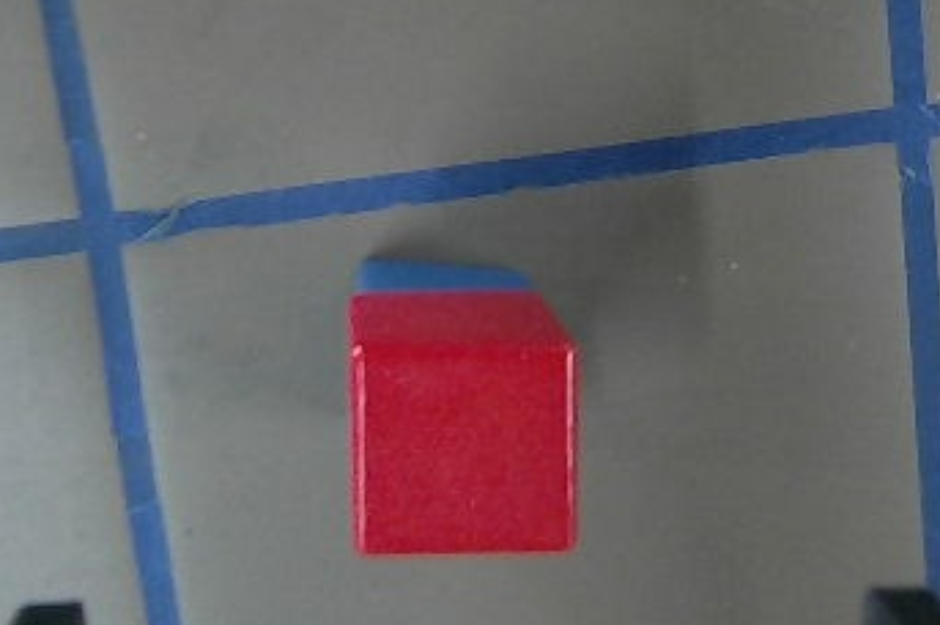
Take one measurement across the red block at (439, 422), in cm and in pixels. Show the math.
Actual span ≈ 4.8 cm
Edges: (354, 422), (574, 422)
Apparent span = 574 - 354 = 220 px
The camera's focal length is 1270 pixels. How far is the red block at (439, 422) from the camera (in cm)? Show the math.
Depth = focal length * actual span / apparent span = 1270 * 4.8 / 220 = 27.7 cm
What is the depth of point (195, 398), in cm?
37.4
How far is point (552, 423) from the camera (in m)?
0.28
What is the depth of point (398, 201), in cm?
36.7
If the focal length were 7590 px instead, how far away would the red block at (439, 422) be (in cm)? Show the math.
Depth = focal length * actual span / apparent span = 7590 * 4.8 / 220 = 165.6 cm
